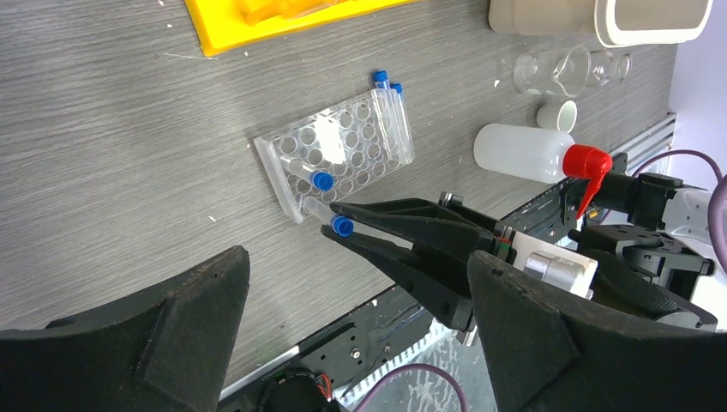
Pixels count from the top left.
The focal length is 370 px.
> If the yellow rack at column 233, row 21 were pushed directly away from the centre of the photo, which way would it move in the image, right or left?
left
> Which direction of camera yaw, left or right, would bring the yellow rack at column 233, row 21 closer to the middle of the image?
left
